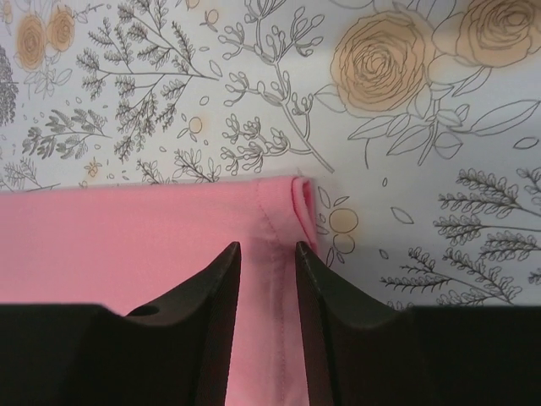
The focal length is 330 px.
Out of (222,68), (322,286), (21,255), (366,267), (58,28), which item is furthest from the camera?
(21,255)

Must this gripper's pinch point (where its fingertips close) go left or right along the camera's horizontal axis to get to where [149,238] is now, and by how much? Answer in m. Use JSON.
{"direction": "left", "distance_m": 0.073}

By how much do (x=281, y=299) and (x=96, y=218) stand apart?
5.75 inches

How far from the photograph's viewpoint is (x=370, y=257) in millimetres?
139

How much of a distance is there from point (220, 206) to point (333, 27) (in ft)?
0.32

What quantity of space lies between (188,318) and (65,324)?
0.04 meters

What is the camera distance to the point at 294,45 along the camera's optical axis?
0.15m

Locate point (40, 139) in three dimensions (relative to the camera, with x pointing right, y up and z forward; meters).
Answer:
(-0.177, 0.052, 0.252)

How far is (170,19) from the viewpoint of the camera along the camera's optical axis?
0.18 metres

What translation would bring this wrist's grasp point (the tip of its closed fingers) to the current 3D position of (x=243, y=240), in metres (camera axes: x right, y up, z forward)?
(-0.012, 0.002, 0.019)

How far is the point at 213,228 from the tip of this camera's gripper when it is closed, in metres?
0.04

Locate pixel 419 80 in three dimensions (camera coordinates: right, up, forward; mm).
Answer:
(56, 48, 124)

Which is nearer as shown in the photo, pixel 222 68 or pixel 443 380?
pixel 443 380

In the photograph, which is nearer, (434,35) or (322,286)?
(322,286)

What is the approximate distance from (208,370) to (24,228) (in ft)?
0.90

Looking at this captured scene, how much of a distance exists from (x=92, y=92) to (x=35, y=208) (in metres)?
0.11

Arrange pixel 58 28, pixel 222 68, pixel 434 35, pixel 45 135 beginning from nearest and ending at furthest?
pixel 434 35
pixel 222 68
pixel 58 28
pixel 45 135

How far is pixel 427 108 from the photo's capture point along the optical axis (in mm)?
124

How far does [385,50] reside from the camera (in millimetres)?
129

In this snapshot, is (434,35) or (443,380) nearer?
(443,380)

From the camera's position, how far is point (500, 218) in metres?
0.12

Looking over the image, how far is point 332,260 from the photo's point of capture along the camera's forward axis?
148 millimetres

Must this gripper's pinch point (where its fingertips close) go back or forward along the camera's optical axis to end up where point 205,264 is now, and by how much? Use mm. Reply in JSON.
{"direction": "forward", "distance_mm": 34}

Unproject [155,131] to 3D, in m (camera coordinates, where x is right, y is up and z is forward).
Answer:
(-0.067, 0.044, 0.193)

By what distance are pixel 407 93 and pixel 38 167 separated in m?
0.27

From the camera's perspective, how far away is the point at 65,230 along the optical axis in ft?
0.80

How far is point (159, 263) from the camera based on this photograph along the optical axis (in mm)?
200
